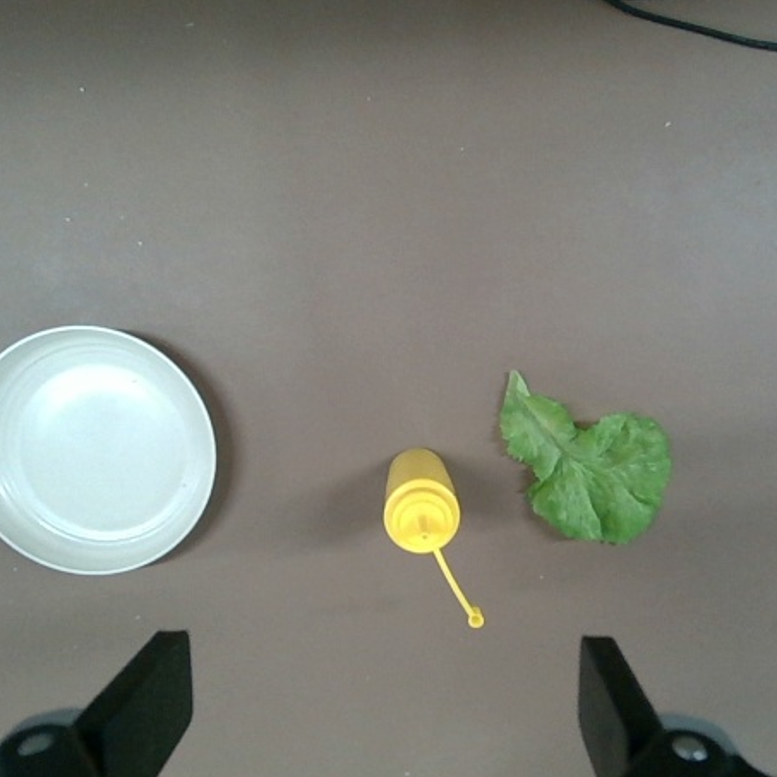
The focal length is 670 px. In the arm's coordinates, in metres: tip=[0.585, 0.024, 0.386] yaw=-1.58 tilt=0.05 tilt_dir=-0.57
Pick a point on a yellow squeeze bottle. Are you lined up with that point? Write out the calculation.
Yellow squeeze bottle: at (421, 499)
Where the gripper would land: (405, 445)
Offset right in the picture ~ 0.010 m
Offset up in the picture ~ -0.015 m
Picture right, in the arm's axes = (cos(yaw), sin(yaw)) = (cos(-1.58), sin(-1.58)) = (-0.009, -1.000)
Picture up, in the arm's axes = (-sin(yaw), cos(yaw)) = (1.000, -0.009)
Move = offset right * picture right + offset up * picture up = 0.010 * (-0.009, -1.000) + (-0.015) * (1.000, -0.009) = (-0.015, -0.010) m
Target = tip + move = (0.585, 0.024) + (-0.015, -0.010) = (0.570, 0.014) m
Distance to move = sqrt((-0.015)**2 + (-0.010)**2) = 0.018 m
Lined up (within 0.02 m)? 0.018 < 0.02, so yes
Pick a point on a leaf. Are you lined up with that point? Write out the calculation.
Leaf: at (604, 474)
Where the gripper would land: (405, 445)
Offset right in the picture ~ 0.163 m
Offset up in the picture ~ -0.024 m
Picture right, in the arm's axes = (cos(yaw), sin(yaw)) = (cos(-1.58), sin(-1.58)) = (-0.009, -1.000)
Picture up, in the arm's axes = (-sin(yaw), cos(yaw)) = (1.000, -0.009)
Move = offset right * picture right + offset up * picture up = 0.163 * (-0.009, -1.000) + (-0.024) * (1.000, -0.009) = (-0.025, -0.163) m
Target = tip + move = (0.585, 0.024) + (-0.025, -0.163) = (0.560, -0.139) m
Distance to move = sqrt((-0.025)**2 + (-0.163)**2) = 0.165 m
Lined up (within 0.02 m)? 0.165 >= 0.02, so no
